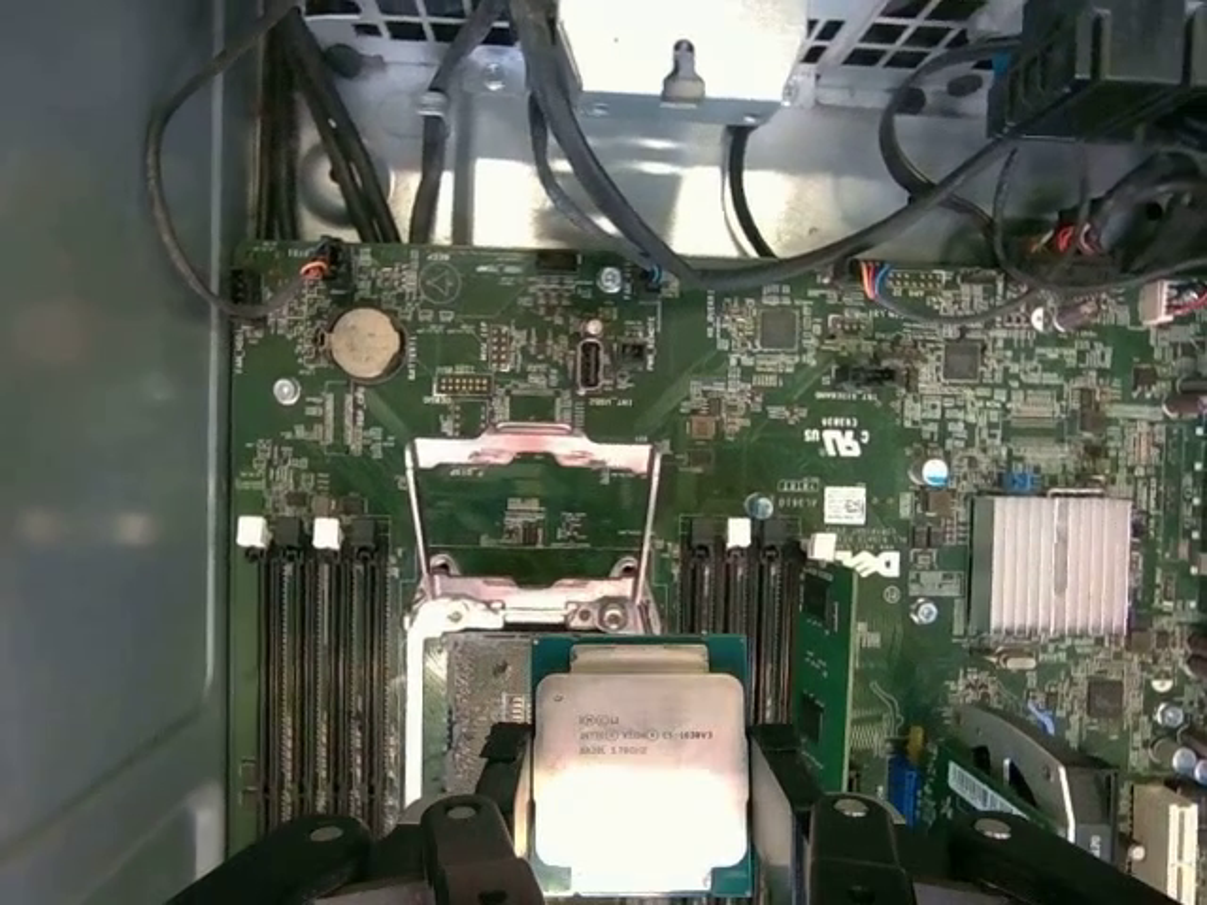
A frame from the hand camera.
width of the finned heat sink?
48 millimeters
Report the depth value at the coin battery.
215 millimeters
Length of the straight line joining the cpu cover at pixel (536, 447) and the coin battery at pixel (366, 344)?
57 millimeters
